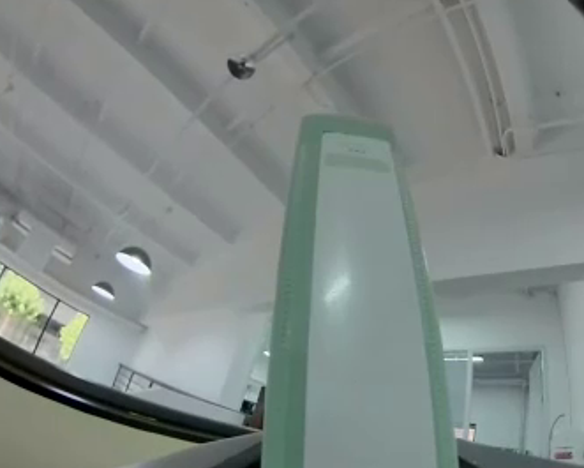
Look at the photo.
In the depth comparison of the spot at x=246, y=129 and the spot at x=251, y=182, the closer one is the spot at x=246, y=129.
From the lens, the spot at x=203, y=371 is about 3.25 meters away.
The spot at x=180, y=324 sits 4.56 meters from the camera.
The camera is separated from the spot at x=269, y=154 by 3.36 meters.
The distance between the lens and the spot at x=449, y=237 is 1.82 meters.
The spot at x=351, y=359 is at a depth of 0.05 meters.
